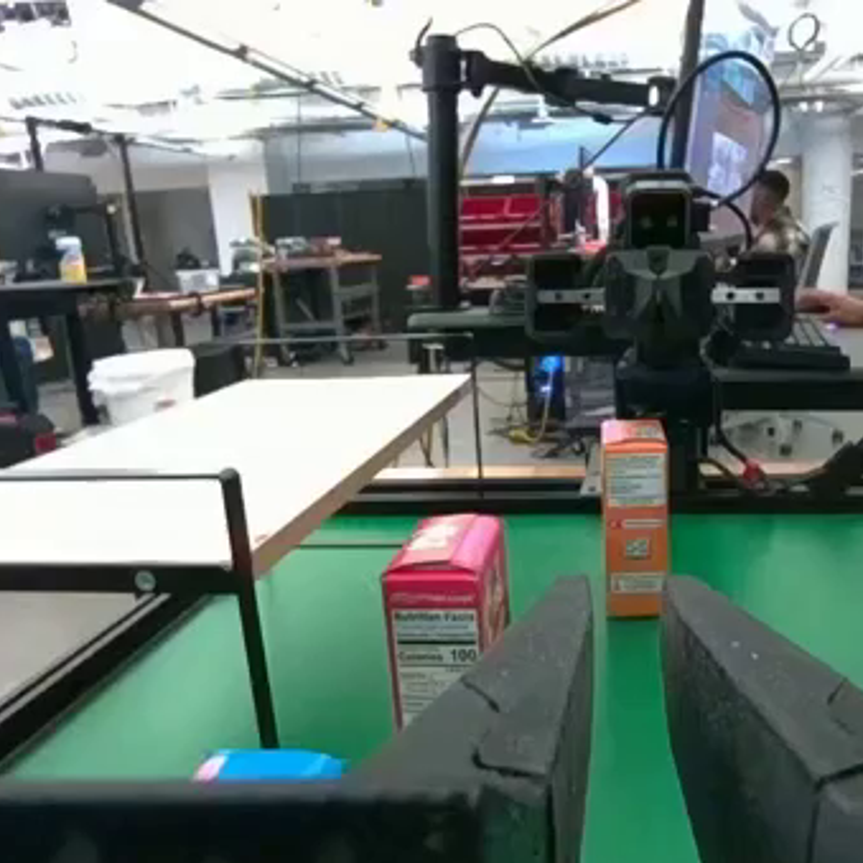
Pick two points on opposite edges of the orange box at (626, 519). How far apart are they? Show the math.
Actual span ≈ 4.1 cm
Edge pixels: (604, 519), (668, 519)
Span in pixels = 668 − 604 = 64 px
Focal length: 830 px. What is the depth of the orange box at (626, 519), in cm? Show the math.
Distance from the camera = focal length × actual span / span in pixels = 830 × 4.1 / 64 = 53.2 cm
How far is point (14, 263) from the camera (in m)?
3.750
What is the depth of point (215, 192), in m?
4.972
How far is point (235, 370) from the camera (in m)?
4.304
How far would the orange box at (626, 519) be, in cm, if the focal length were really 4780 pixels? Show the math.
Distance from the camera = focal length × actual span / span in pixels = 4780 × 4.1 / 64 = 306.2 cm
